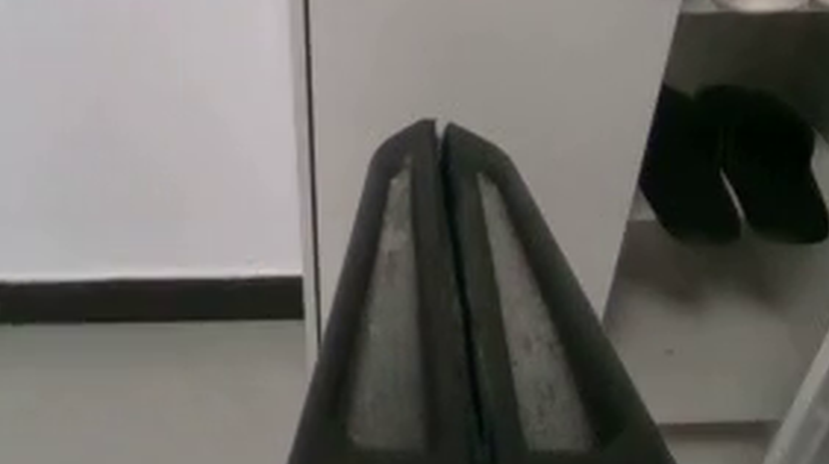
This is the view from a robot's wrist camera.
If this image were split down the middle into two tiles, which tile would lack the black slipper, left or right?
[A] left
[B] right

A

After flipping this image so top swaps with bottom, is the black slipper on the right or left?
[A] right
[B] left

A

